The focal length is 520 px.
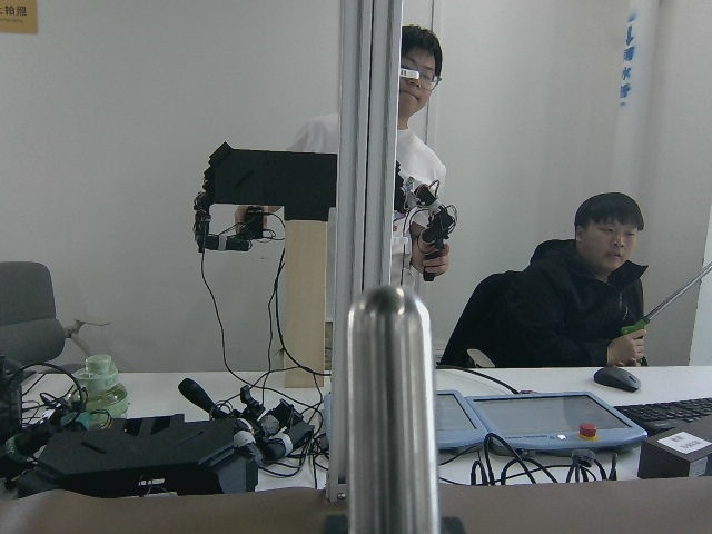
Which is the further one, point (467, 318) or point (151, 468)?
point (467, 318)

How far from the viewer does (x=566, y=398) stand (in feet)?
3.757

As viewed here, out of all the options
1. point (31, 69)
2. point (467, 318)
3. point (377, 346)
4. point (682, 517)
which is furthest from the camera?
point (31, 69)

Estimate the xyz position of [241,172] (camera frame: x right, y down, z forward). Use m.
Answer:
(-0.250, -0.212, 1.129)

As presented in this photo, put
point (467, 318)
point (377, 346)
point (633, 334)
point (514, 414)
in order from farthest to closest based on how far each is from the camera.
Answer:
1. point (467, 318)
2. point (633, 334)
3. point (514, 414)
4. point (377, 346)

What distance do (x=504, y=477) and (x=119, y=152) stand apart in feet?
7.226

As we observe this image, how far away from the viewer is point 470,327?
2021mm

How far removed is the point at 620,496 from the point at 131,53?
2.445 metres

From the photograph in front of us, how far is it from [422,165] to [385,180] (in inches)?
42.14

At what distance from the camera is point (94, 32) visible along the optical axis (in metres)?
2.255

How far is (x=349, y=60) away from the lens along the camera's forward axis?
1.793 feet

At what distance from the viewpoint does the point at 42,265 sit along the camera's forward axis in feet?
7.121

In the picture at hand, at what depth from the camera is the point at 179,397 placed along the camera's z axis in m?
1.149

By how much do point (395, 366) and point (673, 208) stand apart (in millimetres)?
2424

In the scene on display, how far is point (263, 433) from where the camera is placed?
0.900 meters

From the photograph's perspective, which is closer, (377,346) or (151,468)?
(377,346)

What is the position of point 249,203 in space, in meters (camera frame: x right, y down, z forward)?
(-0.236, -0.148, 1.144)

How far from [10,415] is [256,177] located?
0.631 m

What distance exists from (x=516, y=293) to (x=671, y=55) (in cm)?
125.3

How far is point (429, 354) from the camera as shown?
0.110 metres

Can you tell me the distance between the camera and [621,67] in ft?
7.722

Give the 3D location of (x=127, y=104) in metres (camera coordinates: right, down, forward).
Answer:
(-1.027, -0.745, 2.317)
